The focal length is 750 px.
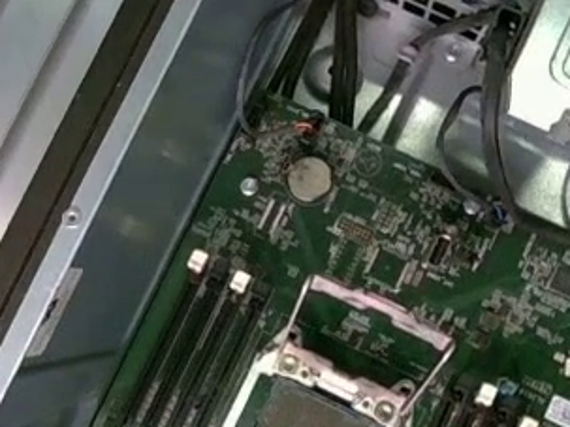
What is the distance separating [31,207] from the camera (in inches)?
7.51

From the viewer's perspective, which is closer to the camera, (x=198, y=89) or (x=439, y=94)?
(x=198, y=89)

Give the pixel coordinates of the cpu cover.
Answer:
(386,315)

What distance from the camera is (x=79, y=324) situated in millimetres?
257

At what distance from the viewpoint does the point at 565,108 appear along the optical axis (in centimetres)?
25.3

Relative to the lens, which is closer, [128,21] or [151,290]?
[128,21]

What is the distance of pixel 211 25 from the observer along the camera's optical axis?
0.764 ft

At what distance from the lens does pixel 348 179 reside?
33.8 cm

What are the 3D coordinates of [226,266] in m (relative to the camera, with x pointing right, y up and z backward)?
(-0.025, -0.023, -0.326)

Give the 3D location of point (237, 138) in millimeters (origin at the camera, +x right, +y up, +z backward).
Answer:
(-21, 34, -342)

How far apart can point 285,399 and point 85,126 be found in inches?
6.93

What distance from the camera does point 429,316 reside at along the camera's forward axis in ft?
1.078

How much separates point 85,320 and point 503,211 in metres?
0.176

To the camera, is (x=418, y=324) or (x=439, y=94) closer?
(x=418, y=324)

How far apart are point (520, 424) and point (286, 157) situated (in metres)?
0.153

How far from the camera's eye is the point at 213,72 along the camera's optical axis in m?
0.270

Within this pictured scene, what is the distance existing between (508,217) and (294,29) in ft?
0.443

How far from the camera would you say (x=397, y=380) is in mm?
325
